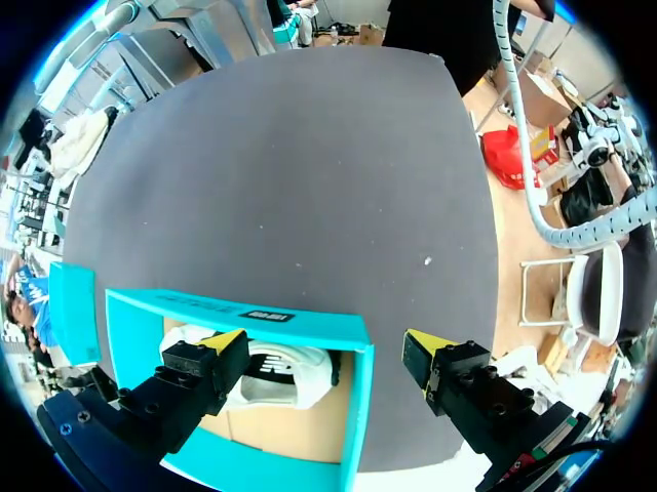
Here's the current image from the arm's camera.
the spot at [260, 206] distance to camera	13.0 inches
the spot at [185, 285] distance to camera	12.9 inches
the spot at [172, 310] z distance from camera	7.3 inches
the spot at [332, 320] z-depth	9.7 inches
